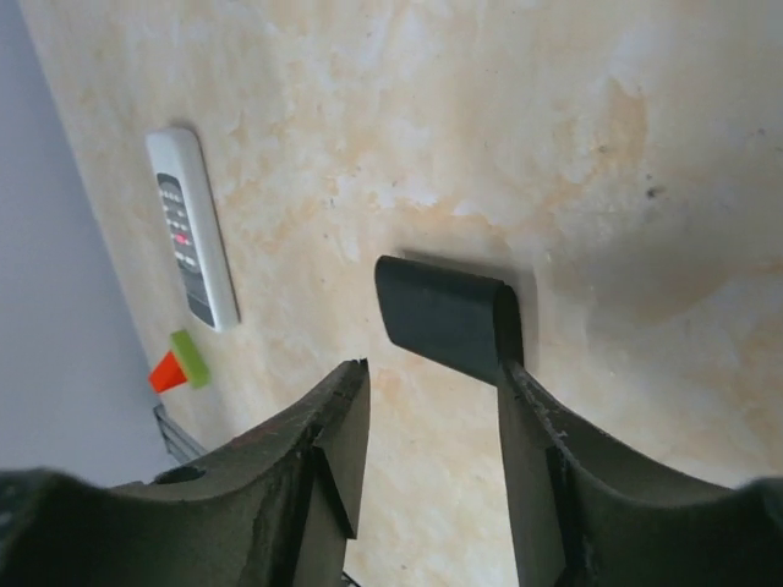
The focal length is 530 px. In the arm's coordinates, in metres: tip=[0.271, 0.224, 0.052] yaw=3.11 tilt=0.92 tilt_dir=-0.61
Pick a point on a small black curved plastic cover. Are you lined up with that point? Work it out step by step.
Small black curved plastic cover: at (444, 312)
Where the gripper would land if lowered vertically: (500, 337)
Error right in the image ≈ -0.023 m
Error up in the image ≈ 0.002 m
Image right, in the arm's axes = (cos(yaw), sin(yaw)) = (cos(3.11), sin(3.11)) = (-1.000, 0.032)
Image up, in the arm's axes = (-sin(yaw), cos(yaw)) = (-0.032, -1.000)
Move = error right · image right + error up · image up = -0.023 · (-1.000, 0.032) + 0.002 · (-0.032, -1.000) = (0.023, -0.003) m
Goal = tip + move = (0.271, 0.224) + (0.023, -0.003) = (0.294, 0.221) m
Distance to move = √(0.023² + (-0.003)²) = 0.023 m
Lined up (within 0.02 m)? 0.023 ≥ 0.02, so no
